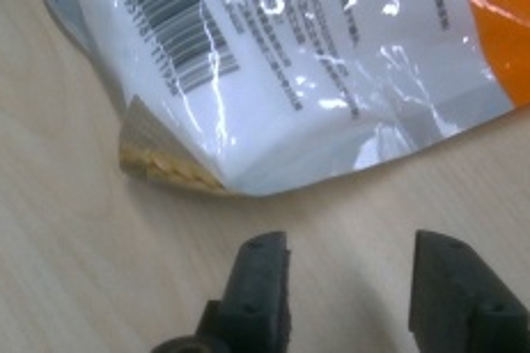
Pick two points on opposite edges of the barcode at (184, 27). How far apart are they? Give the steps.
Physical size ≈ 1.5 cm
Edge pixels: (156, 42), (209, 16)
Apparent size = √((209 − 156)² + (42 − 16)²) = 59 px
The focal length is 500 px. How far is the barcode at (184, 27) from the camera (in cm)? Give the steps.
Depth = focal length × physical size / apparent size = 500 × 1.5 / 59 = 12.7 cm
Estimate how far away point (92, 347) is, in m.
0.123
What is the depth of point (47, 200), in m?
0.135
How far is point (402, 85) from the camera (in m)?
0.136
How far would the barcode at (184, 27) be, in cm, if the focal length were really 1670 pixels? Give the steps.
Depth = focal length × physical size / apparent size = 1670 × 1.5 / 59 = 42.5 cm
